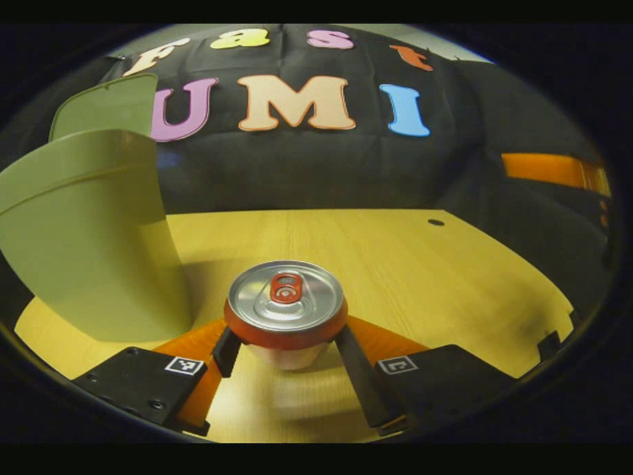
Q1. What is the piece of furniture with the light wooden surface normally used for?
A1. Supporting objects or working upon

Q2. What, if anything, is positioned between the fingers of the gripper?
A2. A beverage can is positioned between the gripper's fingers.

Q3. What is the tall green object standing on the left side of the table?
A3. It appears to be a green bin with a raised lid.

Q4. In this image, is the surface at (431,149) over 0.3 meters away from the camera? Reply YES or NO.
A4. YES

